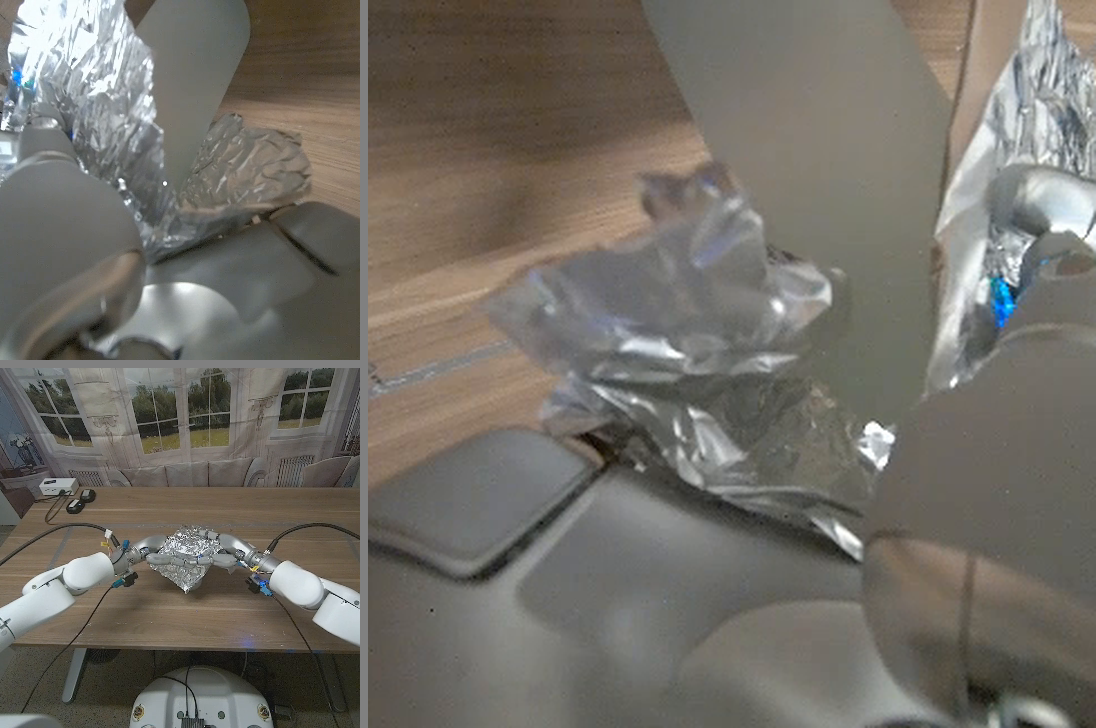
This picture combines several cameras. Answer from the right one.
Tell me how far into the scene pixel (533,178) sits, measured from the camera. I'd say 9.6 in.
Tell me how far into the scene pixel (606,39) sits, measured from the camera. I'd say 7.8 in.
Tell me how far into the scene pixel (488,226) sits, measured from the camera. I'd say 10.2 in.
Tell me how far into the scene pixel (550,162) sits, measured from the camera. I'd say 9.5 in.
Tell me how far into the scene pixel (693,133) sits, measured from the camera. I'd say 10.8 in.
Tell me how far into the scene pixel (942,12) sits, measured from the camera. I'd say 11.3 in.
